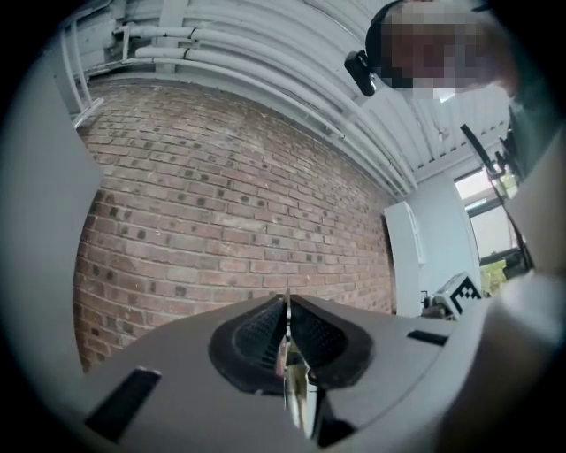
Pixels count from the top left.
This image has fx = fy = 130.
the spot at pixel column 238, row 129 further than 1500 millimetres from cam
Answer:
No.
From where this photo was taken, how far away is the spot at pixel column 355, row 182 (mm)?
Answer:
1244 millimetres.
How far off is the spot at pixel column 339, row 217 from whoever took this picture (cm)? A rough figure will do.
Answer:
92 centimetres.
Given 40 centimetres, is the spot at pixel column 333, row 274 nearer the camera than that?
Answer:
No.
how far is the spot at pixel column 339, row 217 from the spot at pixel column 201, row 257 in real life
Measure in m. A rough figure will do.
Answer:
0.87 metres.
